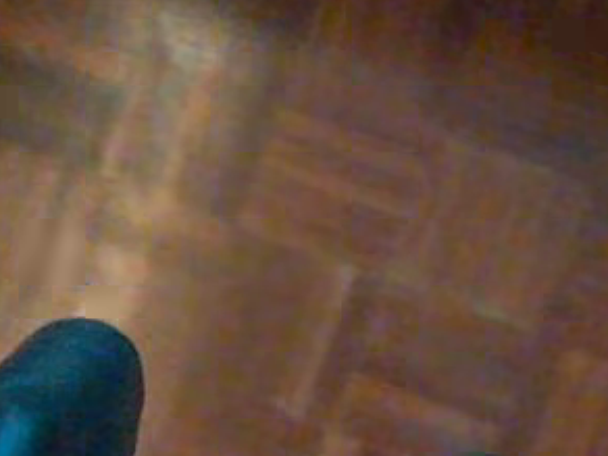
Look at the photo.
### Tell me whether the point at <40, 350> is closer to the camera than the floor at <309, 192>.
Yep.

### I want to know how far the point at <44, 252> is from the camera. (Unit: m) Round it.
Looking through the camera, the point at <44, 252> is about 0.69 metres away.

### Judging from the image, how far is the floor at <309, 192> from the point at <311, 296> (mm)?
In the real scene, the floor at <309, 192> and the point at <311, 296> are separated by 84 millimetres, point to point.

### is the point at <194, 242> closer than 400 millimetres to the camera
Nope.

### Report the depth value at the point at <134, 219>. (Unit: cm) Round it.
The camera is separated from the point at <134, 219> by 69 centimetres.

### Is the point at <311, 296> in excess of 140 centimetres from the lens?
Nope.

